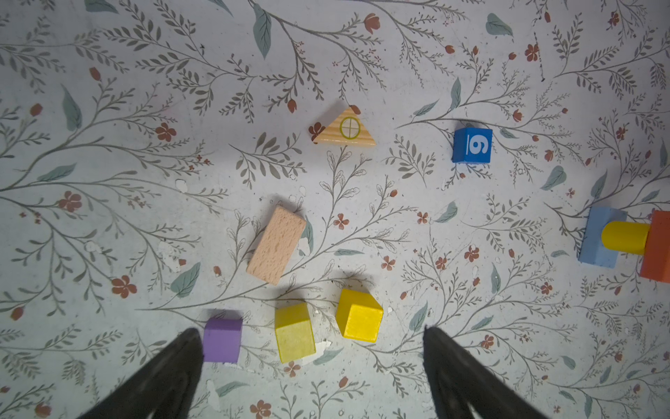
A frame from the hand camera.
> whats the distance to the tan block at <284, 227> from the gripper fingers
That's about 0.117 m.
> How long is a straight line from the fingertips to the light blue block at <594, 255>?
I estimate 0.345 m.
> To have my jaws aim straight at the tan triangle, which way in my camera view: up or down?
Shift up, then it points at the tan triangle.
> How far apart are the jaw tips and the purple cube?
Around 0.143 m to the purple cube.
> Left or right of the claw is the tan triangle?
I'm going with right.
> In the approach direction, what's the distance between the fingertips and the tan triangle?
0.148 m.
